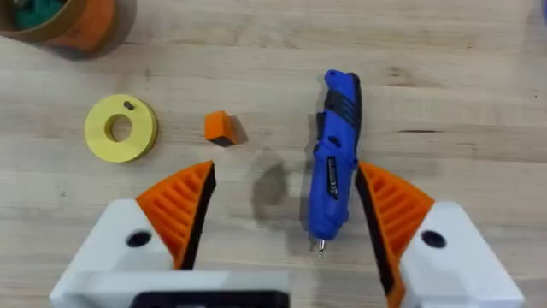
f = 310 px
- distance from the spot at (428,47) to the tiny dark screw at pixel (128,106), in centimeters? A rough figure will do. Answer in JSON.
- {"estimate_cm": 41}
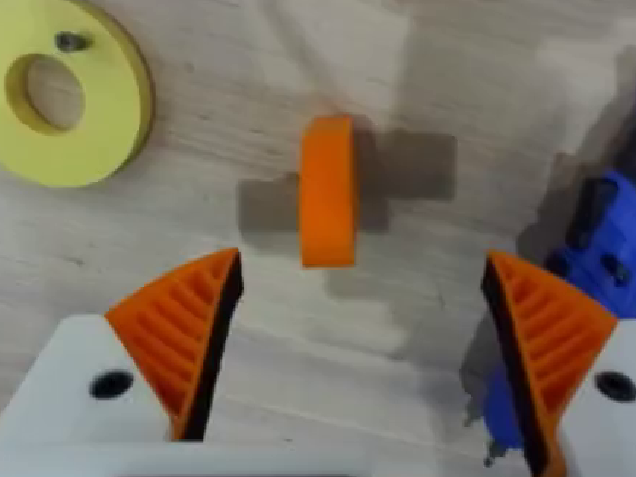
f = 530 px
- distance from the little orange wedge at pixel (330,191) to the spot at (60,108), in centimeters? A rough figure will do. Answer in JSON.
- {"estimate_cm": 16}
